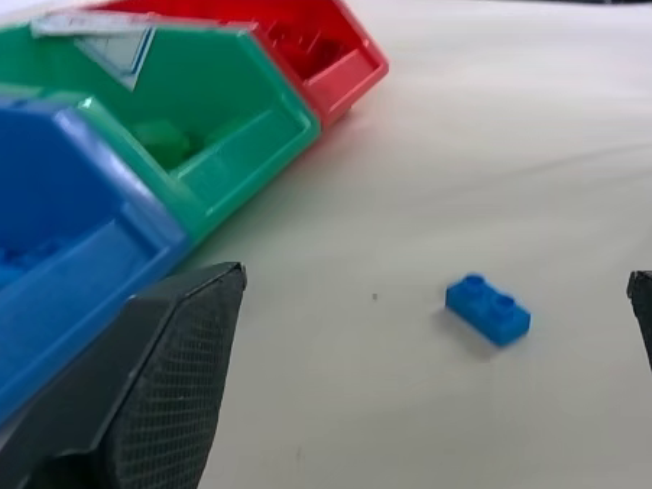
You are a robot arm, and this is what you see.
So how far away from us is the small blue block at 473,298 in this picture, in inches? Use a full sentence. The camera sees the small blue block at 473,298 at a depth of 8.3 in.
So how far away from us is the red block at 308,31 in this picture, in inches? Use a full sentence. The camera sees the red block at 308,31 at a depth of 15.2 in.
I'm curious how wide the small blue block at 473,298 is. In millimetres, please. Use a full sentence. The estimated width of the small blue block at 473,298 is 16 mm.
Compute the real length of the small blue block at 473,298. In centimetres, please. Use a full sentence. Based on the photo, the length of the small blue block at 473,298 is estimated at 3.1 cm.
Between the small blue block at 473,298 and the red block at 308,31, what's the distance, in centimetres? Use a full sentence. The vector from the small blue block at 473,298 to the red block at 308,31 has a length of 25.9 cm.
